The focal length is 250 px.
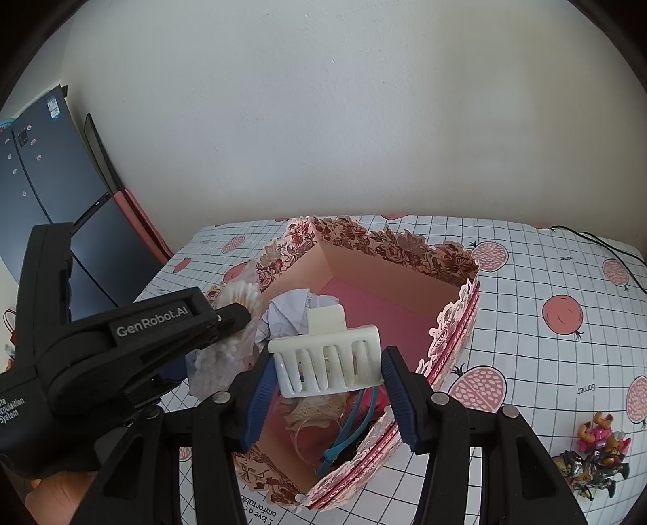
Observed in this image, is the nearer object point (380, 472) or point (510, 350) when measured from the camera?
point (380, 472)

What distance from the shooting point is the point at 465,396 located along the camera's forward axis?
208mm

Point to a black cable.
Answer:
(598, 242)

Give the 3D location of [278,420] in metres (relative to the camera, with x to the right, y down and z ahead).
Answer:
(-0.050, 0.137, 0.222)

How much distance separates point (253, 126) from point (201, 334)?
58.7cm

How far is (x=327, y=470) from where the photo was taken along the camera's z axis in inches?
6.28

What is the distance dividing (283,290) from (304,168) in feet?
1.172

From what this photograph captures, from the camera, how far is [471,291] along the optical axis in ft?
0.581

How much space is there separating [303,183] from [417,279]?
0.437 meters

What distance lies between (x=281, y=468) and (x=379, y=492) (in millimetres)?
99

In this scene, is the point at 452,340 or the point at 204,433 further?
the point at 452,340

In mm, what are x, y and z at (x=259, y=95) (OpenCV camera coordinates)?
(-158, -435, 431)

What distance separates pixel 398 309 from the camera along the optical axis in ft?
1.014

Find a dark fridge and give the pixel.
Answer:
[37, 169]

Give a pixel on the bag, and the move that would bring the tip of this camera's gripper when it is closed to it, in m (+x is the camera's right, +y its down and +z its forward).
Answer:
(239,295), offset (-0.066, -0.029, 0.045)

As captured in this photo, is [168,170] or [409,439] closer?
[409,439]

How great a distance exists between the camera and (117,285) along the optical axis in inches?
43.92

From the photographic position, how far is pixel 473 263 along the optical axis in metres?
0.183

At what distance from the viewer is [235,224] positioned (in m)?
0.717

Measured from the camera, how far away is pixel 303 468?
199mm
